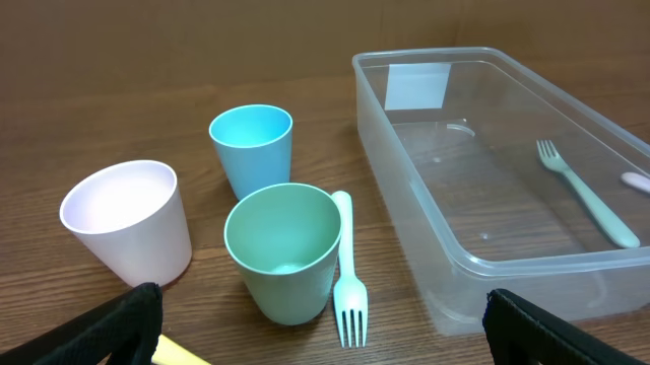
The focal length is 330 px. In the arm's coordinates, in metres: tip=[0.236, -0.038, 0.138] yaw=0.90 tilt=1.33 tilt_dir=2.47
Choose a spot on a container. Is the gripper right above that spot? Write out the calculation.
Container: at (498, 229)
Spot straight below the gripper: below the image
Gap right in the image ≈ 0.165 m
Gap up in the image ≈ 0.162 m
Image right, in the arm's axes = (cos(yaw), sin(yaw)) = (cos(0.90), sin(0.90)) = (0.622, 0.783)
Image up, in the arm's axes = (-sin(yaw), cos(yaw)) = (-0.783, 0.622)
Move = gap right * image right + gap up * image up = 0.165 * (0.622, 0.783) + 0.162 * (-0.783, 0.622) = (-0.024, 0.230) m
New position = tip + move = (0.236, -0.038) + (-0.024, 0.230) = (0.212, 0.192) m
Distance to move = sqrt((-0.024)^2 + 0.230^2) = 0.231 m
Lined up (within 0.02 m)? 0.231 >= 0.02, so no
